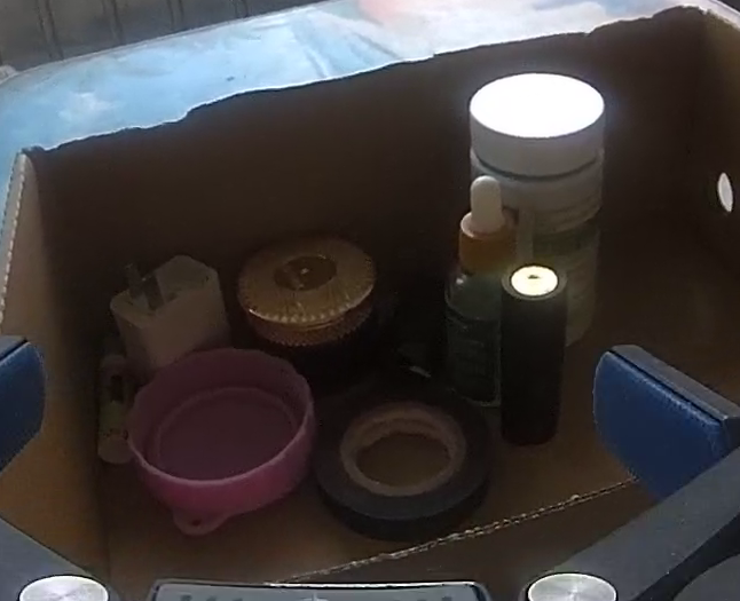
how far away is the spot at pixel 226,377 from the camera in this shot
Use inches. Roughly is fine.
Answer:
12
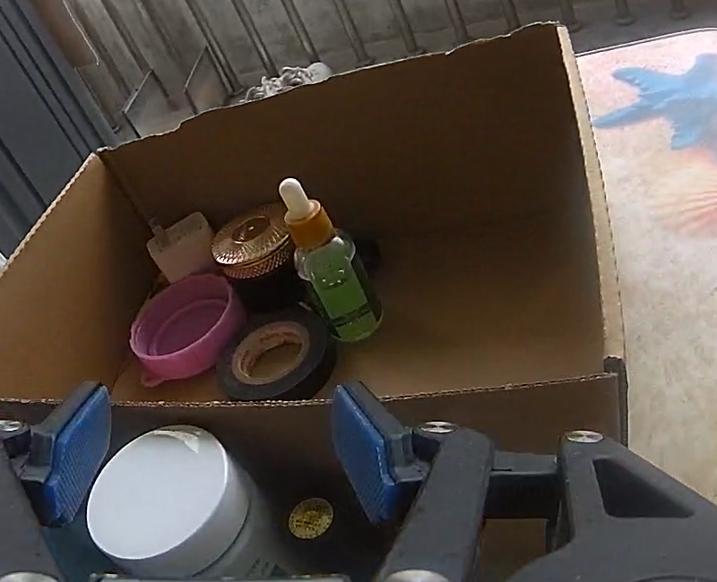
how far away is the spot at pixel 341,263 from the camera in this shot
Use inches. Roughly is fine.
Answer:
13
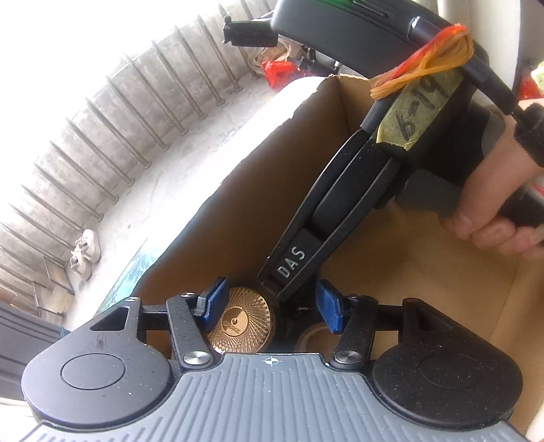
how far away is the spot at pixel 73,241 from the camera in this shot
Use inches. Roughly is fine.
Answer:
50
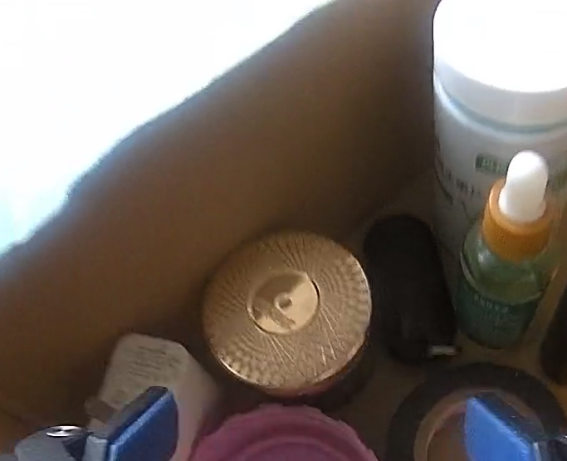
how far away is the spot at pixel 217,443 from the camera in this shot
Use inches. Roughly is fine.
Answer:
7
